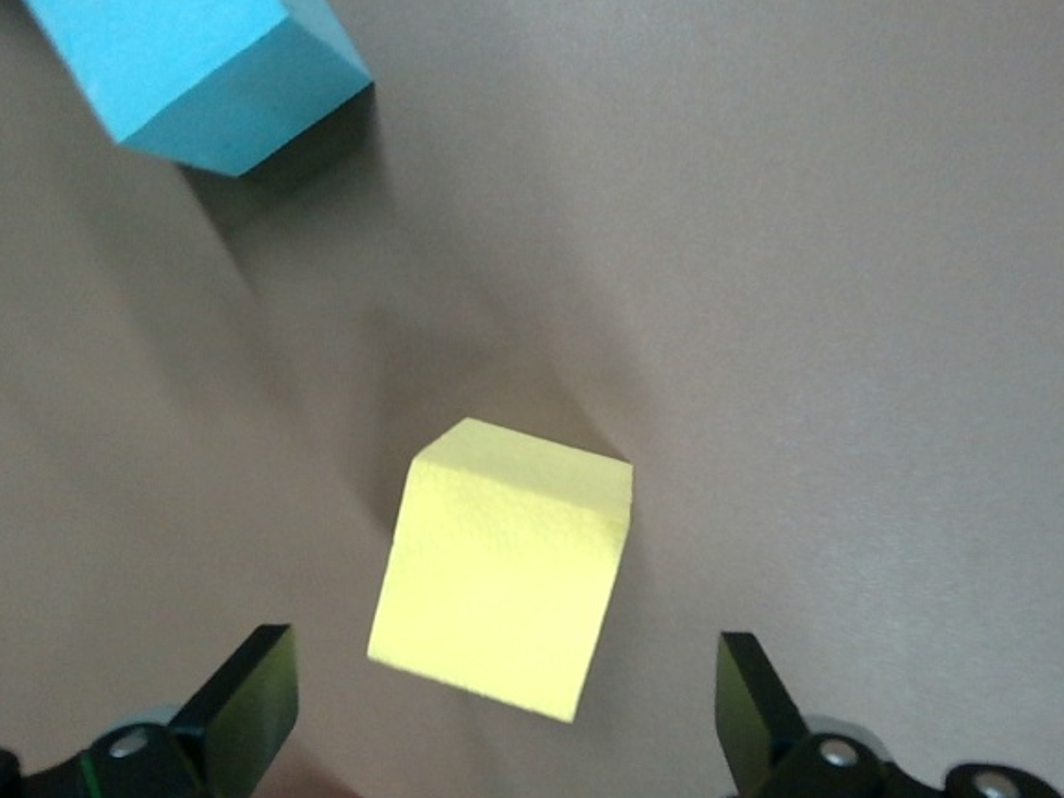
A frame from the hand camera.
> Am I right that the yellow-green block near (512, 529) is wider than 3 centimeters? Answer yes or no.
Yes.
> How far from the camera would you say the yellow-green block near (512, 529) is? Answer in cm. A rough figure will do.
18
